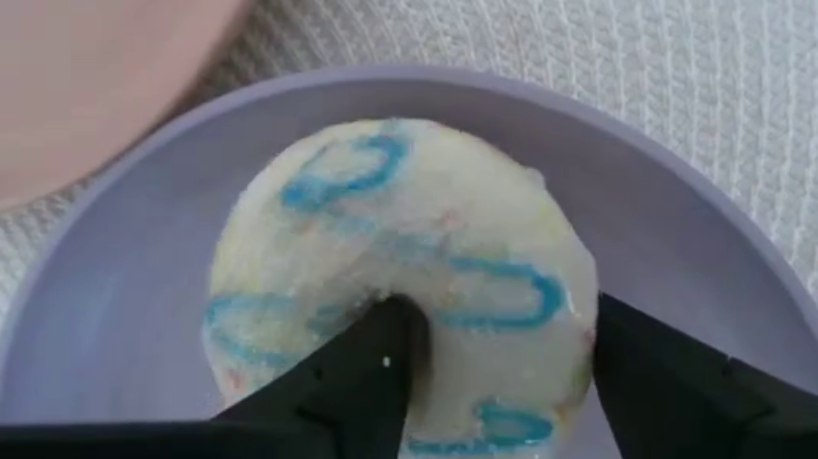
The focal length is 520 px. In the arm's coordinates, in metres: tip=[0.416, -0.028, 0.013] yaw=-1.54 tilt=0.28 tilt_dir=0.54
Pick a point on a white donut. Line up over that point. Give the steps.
White donut: at (475, 361)
Going straight down, the gripper lands at: (499, 313)
Error right in the image ≈ -0.004 m
Error up in the image ≈ -0.004 m
Image right, in the arm's axes = (cos(yaw), sin(yaw)) = (cos(-1.54), sin(-1.54)) = (0.031, -1.000)
Image up, in the arm's axes = (-sin(yaw), cos(yaw)) = (1.000, 0.031)
Move = error right · image right + error up · image up = -0.004 · (0.031, -1.000) + (-0.004) · (1.000, 0.031) = (-0.004, 0.004) m
Goal = tip + move = (0.416, -0.028) + (-0.004, 0.004) = (0.412, -0.024) m
Distance to move = √((-0.004)² + 0.004²) = 0.006 m
Already lined up (within 0.02 m)? 0.006 < 0.02, so yes
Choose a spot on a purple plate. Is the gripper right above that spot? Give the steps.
Purple plate: at (702, 276)
Going straight down, the gripper lands at: (499, 313)
Error right in the image ≈ 0.042 m
Error up in the image ≈ 0.009 m
Image right, in the arm's axes = (cos(yaw), sin(yaw)) = (cos(-1.54), sin(-1.54)) = (0.031, -1.000)
Image up, in the arm's axes = (-sin(yaw), cos(yaw)) = (1.000, 0.031)
Move = error right · image right + error up · image up = 0.042 · (0.031, -1.000) + 0.009 · (1.000, 0.031) = (0.010, -0.042) m
Goal = tip + move = (0.416, -0.028) + (0.010, -0.042) = (0.426, -0.070) m
Distance to move = √(0.010² + (-0.042)²) = 0.043 m
Lined up (within 0.02 m)? 0.043 ≥ 0.02, so no
